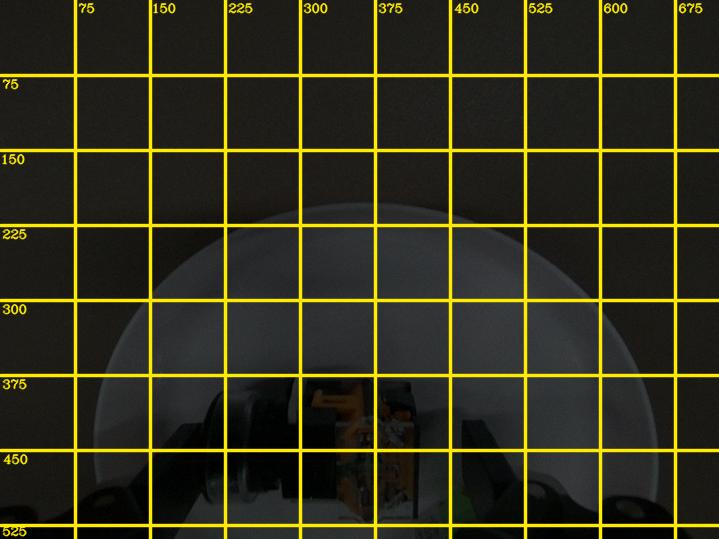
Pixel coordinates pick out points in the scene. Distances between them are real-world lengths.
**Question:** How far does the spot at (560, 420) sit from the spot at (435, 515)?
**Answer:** Close to 5.7 cm.

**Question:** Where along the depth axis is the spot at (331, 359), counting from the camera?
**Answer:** Around 15.0 cm.

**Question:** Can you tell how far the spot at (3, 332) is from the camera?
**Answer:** Looks like 15.8 cm.

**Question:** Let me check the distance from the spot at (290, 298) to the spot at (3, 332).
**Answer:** Just about 10.9 cm.

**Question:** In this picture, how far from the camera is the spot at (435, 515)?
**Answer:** It's roughly 15.7 cm from the lens.

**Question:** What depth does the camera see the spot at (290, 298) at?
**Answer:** Roughly 14.5 cm from the viewpoint.

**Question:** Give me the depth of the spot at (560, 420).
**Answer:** Around 14.9 cm.

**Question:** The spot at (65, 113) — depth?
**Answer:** Around 14.2 cm.

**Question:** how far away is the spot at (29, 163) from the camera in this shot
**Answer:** The spot at (29, 163) sits about 14.5 cm away.

